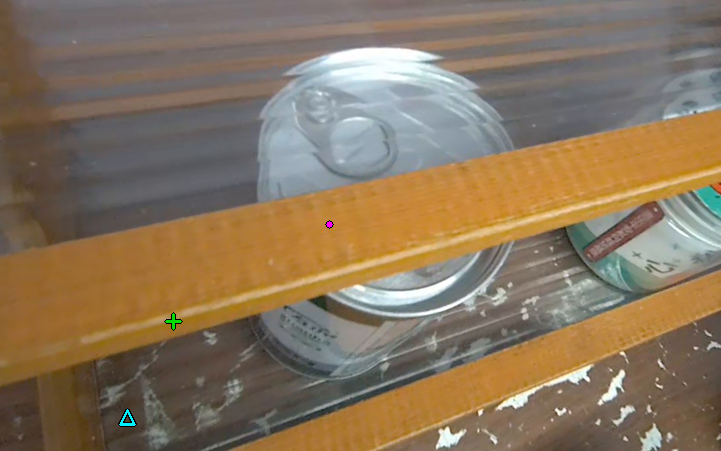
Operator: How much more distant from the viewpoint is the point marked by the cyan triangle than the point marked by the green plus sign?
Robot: Approximately 5.5 in.
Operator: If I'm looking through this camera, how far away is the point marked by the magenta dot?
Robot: The depth is 4.9 in.
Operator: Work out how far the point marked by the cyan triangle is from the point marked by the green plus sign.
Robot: Roughly 6.3 in.
